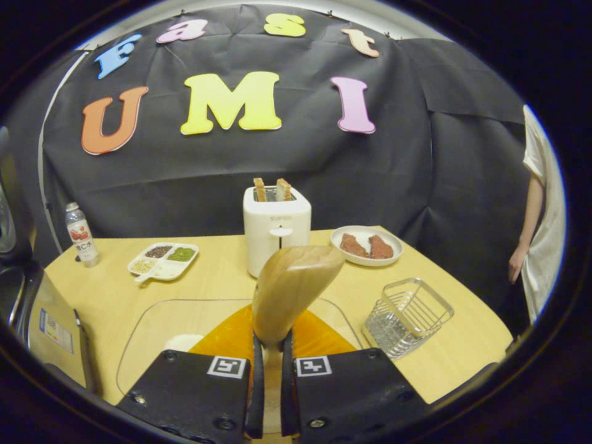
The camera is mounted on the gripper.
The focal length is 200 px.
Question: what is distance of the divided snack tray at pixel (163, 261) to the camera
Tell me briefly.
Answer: 14 inches.

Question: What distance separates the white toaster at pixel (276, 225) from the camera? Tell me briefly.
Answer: Maybe 13 inches.

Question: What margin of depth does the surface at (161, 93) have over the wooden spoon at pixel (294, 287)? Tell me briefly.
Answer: The gap is 14 inches.

